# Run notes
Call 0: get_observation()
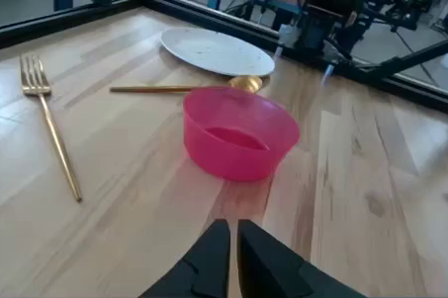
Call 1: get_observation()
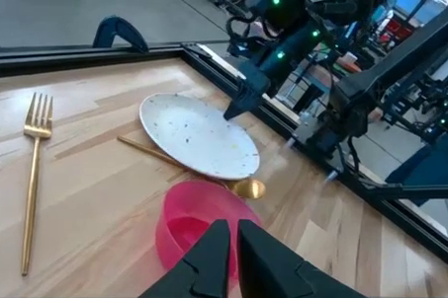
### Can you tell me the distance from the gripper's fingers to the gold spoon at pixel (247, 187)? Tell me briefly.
0.347m, roughly.

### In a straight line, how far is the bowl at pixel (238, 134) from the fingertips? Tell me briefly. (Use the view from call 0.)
0.279m, roughly.

